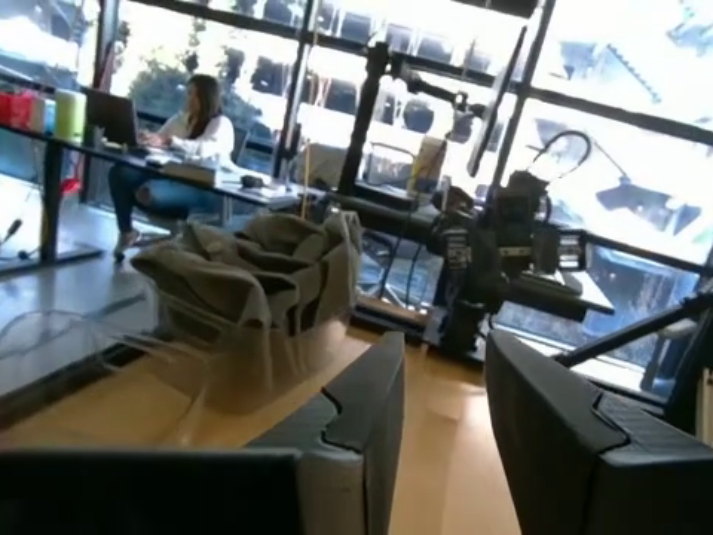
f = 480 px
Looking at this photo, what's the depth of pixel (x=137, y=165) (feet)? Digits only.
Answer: 7
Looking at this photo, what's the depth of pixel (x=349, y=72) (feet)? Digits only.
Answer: 11
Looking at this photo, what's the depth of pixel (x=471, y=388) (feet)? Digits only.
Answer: 2
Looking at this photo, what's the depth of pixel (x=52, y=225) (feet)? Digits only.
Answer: 10
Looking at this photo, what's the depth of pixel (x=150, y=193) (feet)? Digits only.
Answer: 10
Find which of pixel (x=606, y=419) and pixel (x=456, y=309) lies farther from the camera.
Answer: pixel (x=456, y=309)
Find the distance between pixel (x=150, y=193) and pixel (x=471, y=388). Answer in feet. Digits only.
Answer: 9
